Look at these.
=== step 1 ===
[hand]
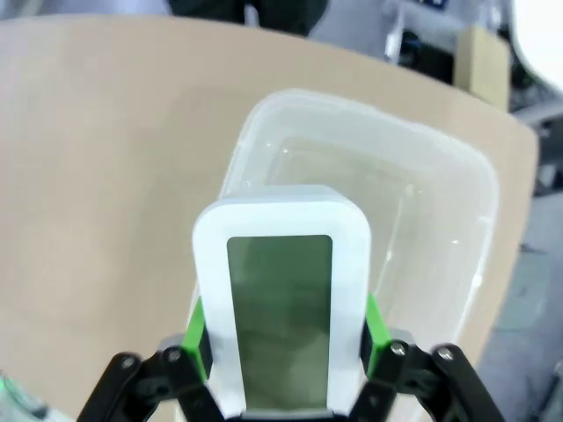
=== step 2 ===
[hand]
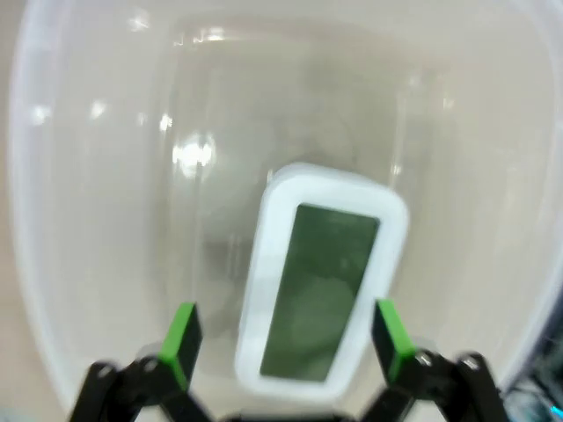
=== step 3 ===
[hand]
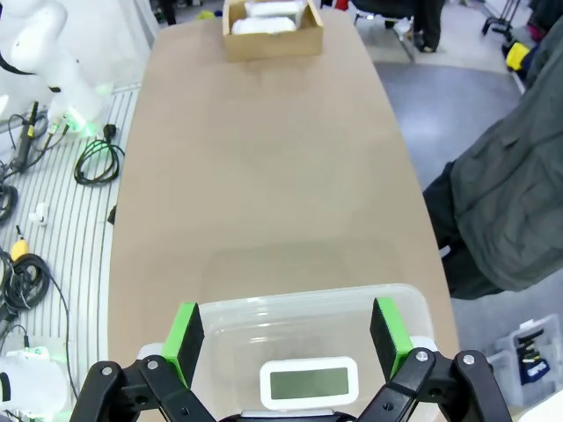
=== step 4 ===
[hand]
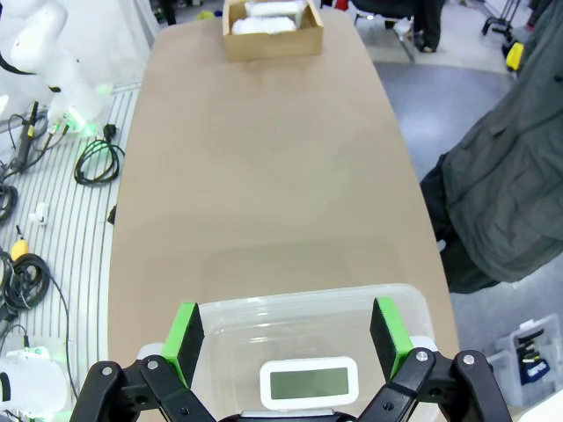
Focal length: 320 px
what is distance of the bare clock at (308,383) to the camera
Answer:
roughly 40.2 cm
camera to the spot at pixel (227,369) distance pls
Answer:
roughly 45.9 cm
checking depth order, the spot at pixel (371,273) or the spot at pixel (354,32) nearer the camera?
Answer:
the spot at pixel (371,273)
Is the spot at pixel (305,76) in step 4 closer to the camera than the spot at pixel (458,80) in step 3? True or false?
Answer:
true
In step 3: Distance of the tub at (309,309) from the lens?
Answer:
roughly 43.9 cm
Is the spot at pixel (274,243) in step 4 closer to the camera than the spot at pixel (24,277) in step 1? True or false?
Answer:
false
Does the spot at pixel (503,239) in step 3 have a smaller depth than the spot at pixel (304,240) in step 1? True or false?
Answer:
false
